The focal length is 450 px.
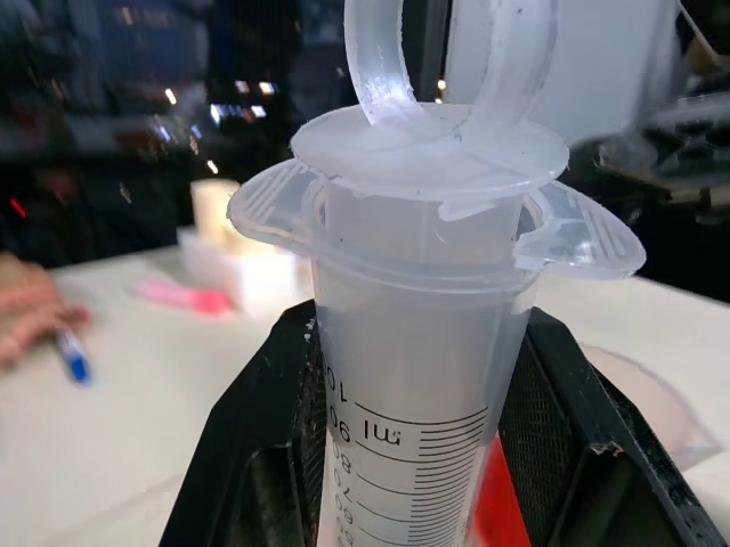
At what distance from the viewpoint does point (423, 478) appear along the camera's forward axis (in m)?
0.08

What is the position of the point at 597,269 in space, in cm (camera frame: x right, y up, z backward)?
(3.5, 0.1, -6.7)

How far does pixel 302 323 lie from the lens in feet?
0.26

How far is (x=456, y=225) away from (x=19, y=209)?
3.444ft

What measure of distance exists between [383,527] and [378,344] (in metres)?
0.04

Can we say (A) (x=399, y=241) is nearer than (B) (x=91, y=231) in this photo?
Yes

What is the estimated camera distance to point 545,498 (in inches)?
2.61

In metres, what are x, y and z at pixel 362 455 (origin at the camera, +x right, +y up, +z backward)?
(-0.001, -0.034, -0.083)

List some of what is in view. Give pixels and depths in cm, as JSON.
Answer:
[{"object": "syringe", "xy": [416, 389], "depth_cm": 7.1}]

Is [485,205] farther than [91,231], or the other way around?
[91,231]

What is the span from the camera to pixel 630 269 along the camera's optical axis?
0.07 m

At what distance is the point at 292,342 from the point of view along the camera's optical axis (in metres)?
0.07

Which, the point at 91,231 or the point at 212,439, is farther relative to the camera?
the point at 91,231

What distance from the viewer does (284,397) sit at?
64 millimetres

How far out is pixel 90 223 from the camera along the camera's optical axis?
92.0 cm

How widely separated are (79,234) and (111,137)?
211 millimetres

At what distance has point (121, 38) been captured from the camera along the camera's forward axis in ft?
2.81

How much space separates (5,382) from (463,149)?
1.459 feet
